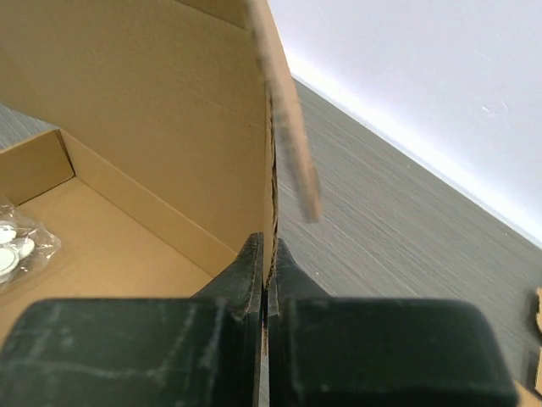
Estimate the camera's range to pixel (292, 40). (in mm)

582 millimetres or so.

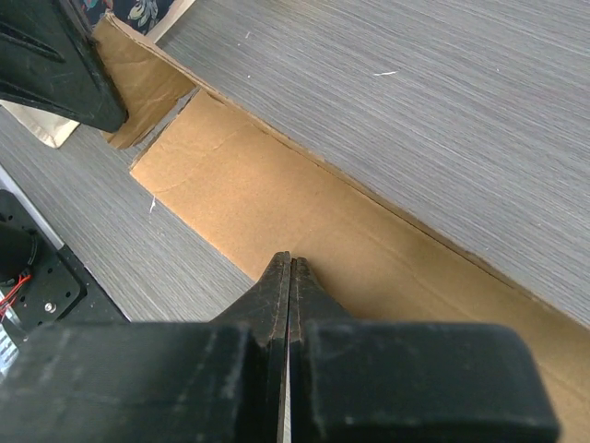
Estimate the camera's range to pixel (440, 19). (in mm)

399 millimetres or so.

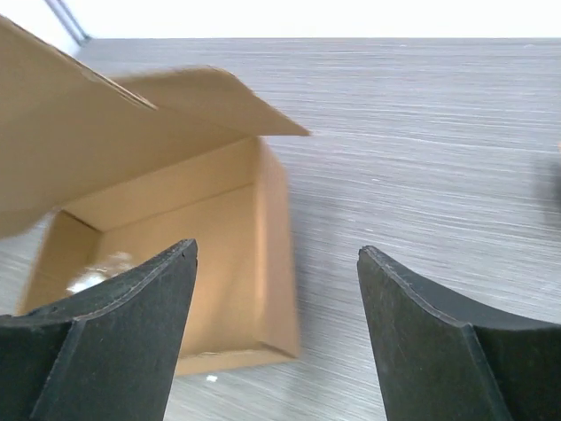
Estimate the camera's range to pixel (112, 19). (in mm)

725 millimetres or so.

